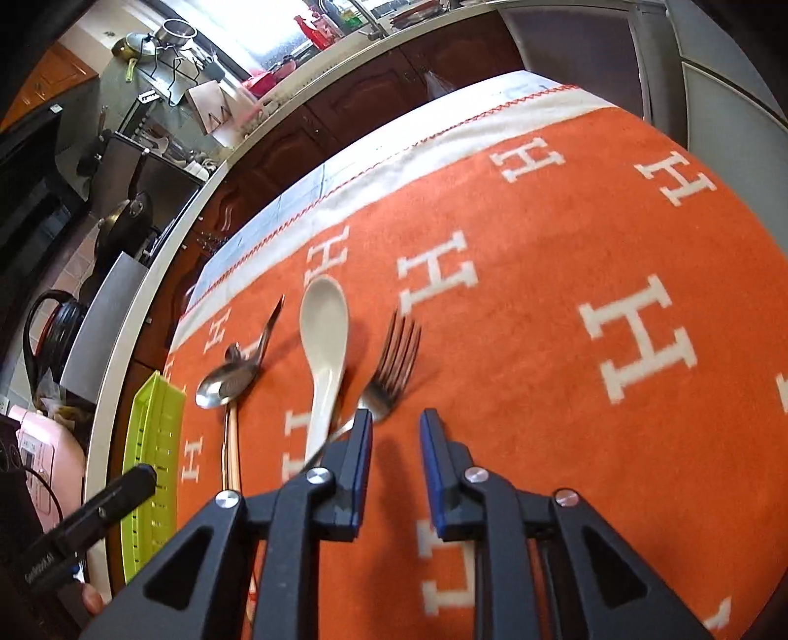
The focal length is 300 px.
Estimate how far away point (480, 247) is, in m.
0.16
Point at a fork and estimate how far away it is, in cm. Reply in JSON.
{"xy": [377, 400], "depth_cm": 14.7}
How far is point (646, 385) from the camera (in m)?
0.09
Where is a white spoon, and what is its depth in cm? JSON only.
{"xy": [323, 344], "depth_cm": 16.9}
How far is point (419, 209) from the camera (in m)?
0.20
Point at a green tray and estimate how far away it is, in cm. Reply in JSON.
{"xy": [152, 443], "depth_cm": 22.3}
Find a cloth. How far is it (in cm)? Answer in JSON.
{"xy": [591, 245], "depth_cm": 12.2}
